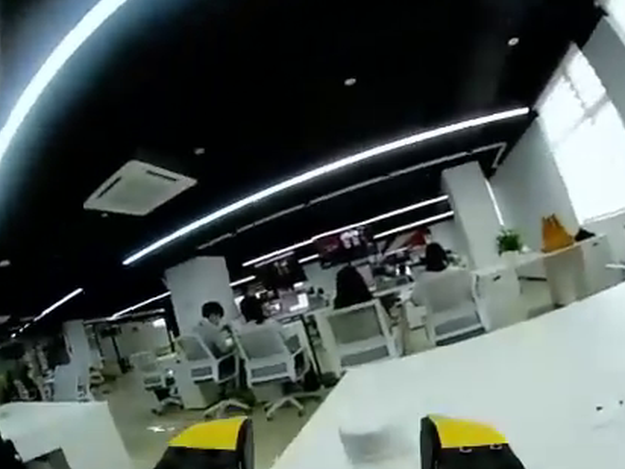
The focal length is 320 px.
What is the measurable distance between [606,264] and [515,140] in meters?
3.183

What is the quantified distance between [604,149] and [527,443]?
376.8 centimetres

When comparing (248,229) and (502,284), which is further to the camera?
(248,229)

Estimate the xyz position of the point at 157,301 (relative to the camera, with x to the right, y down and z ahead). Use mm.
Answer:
(-2505, 994, 4654)

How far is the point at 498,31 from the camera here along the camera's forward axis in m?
2.422

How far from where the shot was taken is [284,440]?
2.206 meters

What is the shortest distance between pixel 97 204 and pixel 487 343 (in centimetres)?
392.6

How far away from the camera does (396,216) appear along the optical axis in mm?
4756

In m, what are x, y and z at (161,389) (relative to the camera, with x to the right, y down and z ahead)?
(-2.136, 2.035, 3.715)

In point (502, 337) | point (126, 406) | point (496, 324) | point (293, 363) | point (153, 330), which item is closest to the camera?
point (502, 337)

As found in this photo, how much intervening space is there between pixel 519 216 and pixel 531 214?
0.325 metres

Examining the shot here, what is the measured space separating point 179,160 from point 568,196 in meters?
4.923

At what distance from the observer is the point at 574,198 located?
10.612 ft

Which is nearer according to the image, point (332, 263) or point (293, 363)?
point (293, 363)

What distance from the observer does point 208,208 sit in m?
4.341

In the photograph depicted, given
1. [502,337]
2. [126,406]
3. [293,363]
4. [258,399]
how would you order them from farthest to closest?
[126,406] > [258,399] > [293,363] > [502,337]

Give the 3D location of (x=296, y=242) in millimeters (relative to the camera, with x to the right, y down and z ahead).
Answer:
(-244, 115, 4919)

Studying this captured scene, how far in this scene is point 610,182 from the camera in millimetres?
2377

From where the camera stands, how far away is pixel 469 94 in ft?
11.505

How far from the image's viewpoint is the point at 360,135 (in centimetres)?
398.7

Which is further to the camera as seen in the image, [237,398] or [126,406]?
[126,406]

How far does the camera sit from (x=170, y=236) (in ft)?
14.669

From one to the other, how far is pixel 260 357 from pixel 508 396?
2.937 meters
